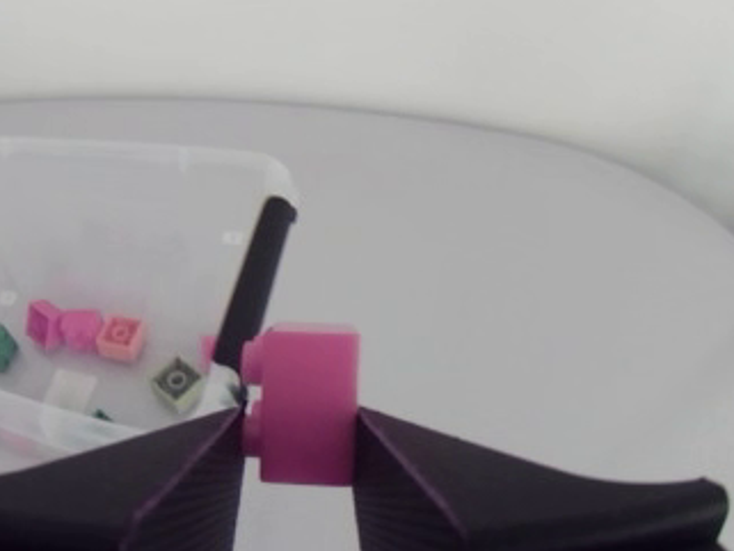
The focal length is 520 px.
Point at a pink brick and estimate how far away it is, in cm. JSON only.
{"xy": [298, 398], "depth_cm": 10.5}
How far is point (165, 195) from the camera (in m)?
0.330
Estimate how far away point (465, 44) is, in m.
0.589
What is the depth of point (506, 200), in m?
0.564
